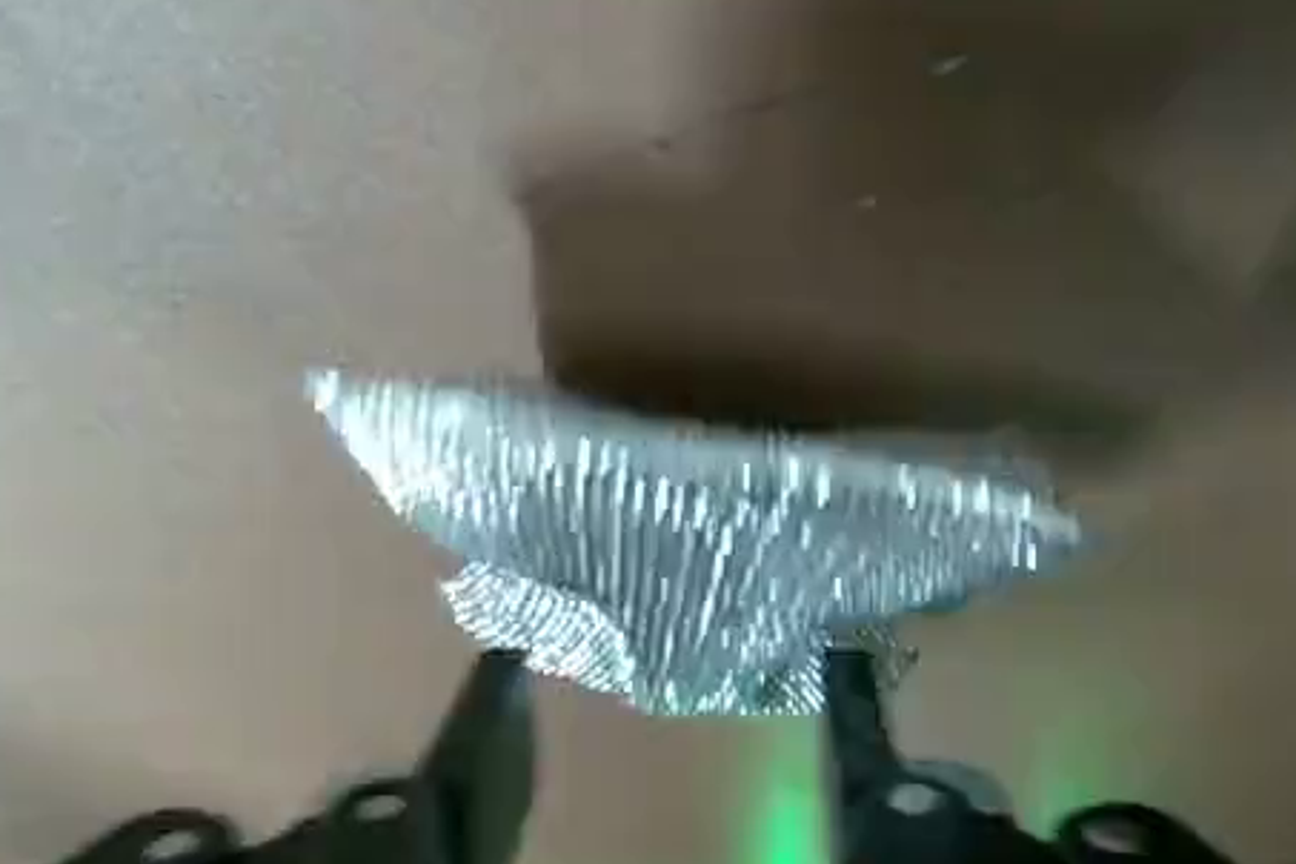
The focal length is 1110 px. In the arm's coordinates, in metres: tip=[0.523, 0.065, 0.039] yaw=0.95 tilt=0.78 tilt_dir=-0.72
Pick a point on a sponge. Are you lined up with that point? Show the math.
Sponge: at (685, 519)
Spot straight below the gripper: (681, 695)
Gap right in the picture: about 0.003 m
Gap up in the picture: about 0.050 m
Picture right, in the arm's axes = (cos(yaw), sin(yaw)) = (cos(0.95), sin(0.95)) = (0.582, 0.813)
Picture up, in the arm's axes = (-sin(yaw), cos(yaw)) = (-0.813, 0.582)
Move = gap right * picture right + gap up * picture up = 0.003 * (0.582, 0.813) + 0.050 * (-0.813, 0.582) = (-0.039, 0.032) m
Goal = tip + move = (0.523, 0.065) + (-0.039, 0.032) = (0.484, 0.097) m
Length of the move = sqrt((-0.039)^2 + 0.032^2) = 0.050 m
Lined up (within 0.02 m)? 0.050 >= 0.02, so no
